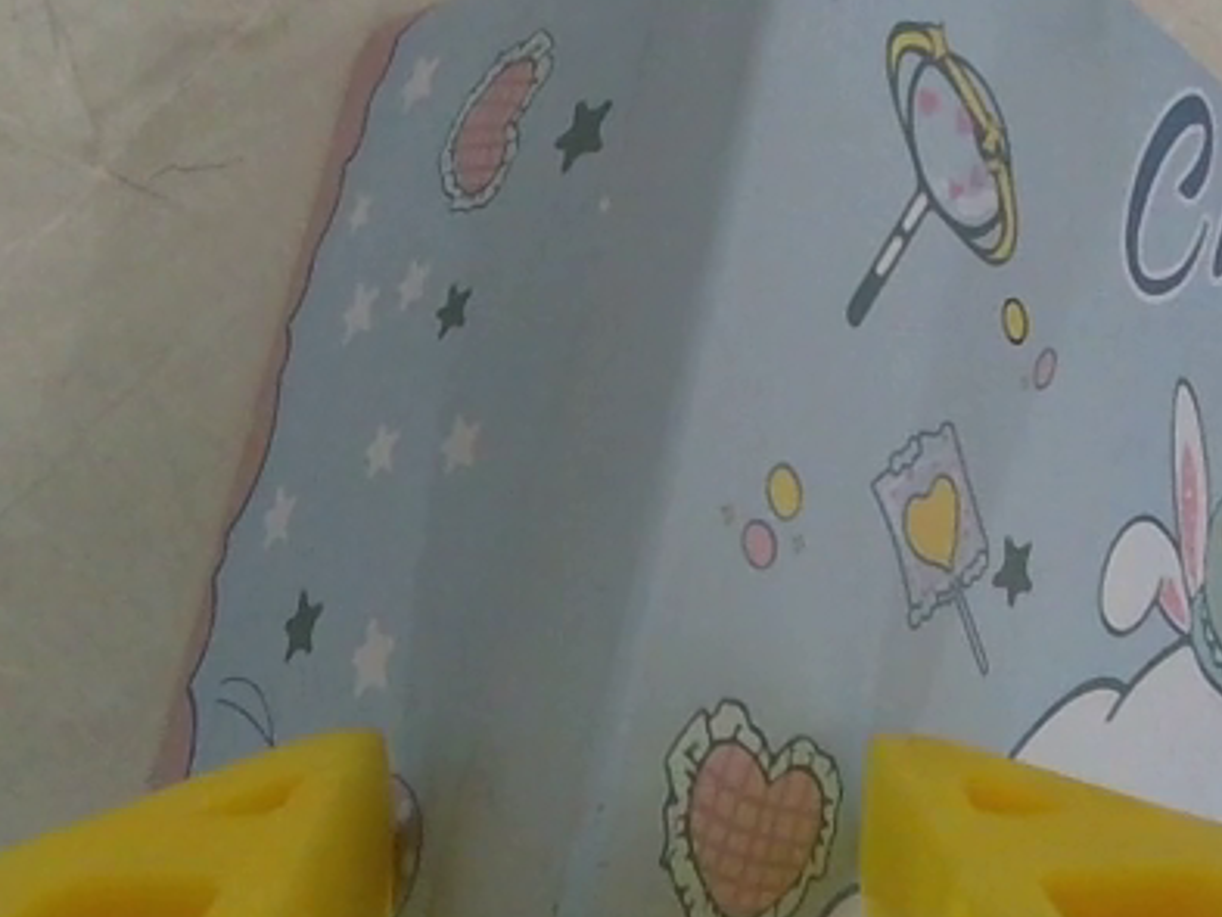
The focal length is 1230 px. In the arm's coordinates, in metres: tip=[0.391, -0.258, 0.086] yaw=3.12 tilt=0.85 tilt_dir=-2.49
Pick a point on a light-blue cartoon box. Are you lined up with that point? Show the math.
Light-blue cartoon box: at (819, 343)
Going straight down, the gripper lands at: (630, 801)
Error right in the image ≈ 0.010 m
Error up in the image ≈ 0.034 m
Image right, in the arm's axes = (cos(yaw), sin(yaw)) = (cos(3.12), sin(3.12)) = (-1.000, 0.022)
Image up, in the arm's axes = (-sin(yaw), cos(yaw)) = (-0.022, -1.000)
Move = error right · image right + error up · image up = 0.010 · (-1.000, 0.022) + 0.034 · (-0.022, -1.000) = (-0.011, -0.034) m
Target = tip + move = (0.391, -0.258) + (-0.011, -0.034) = (0.380, -0.292) m
Distance to move = √((-0.011)² + (-0.034)²) = 0.036 m
Lined up (within 0.02 m)? 0.036 ≥ 0.02, so no
